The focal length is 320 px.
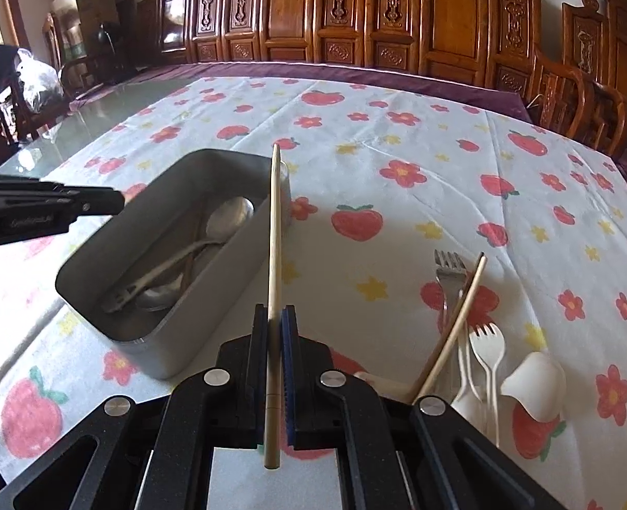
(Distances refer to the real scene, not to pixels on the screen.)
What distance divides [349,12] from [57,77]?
5.276ft

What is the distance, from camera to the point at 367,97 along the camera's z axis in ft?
1.77

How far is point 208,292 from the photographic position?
0.20 meters

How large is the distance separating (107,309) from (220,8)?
1.57 meters

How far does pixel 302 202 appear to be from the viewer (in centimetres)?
32.4

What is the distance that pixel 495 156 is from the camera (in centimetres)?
39.2

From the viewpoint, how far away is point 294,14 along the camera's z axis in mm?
1076

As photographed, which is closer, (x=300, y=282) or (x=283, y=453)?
(x=283, y=453)

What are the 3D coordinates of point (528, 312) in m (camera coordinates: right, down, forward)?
(0.184, 0.051, 0.222)

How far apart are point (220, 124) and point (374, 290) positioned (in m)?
0.39

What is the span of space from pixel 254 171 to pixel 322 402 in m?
0.26

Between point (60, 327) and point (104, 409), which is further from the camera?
point (60, 327)

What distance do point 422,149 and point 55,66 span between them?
2.05m

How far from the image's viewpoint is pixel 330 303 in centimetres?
24.1

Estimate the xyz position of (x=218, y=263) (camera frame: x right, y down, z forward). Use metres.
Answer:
(-0.062, 0.006, 0.202)

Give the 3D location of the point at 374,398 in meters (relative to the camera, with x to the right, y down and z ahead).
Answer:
(0.016, 0.036, 0.075)

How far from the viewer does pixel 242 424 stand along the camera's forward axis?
6.8 centimetres

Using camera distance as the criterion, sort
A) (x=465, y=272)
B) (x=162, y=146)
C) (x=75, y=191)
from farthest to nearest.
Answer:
(x=162, y=146)
(x=465, y=272)
(x=75, y=191)

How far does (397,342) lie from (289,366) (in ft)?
0.48

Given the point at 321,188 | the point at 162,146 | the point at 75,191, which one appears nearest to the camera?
the point at 75,191

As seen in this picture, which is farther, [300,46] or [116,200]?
[300,46]

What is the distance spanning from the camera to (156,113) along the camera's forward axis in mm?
552

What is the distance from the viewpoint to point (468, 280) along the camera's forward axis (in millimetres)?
233
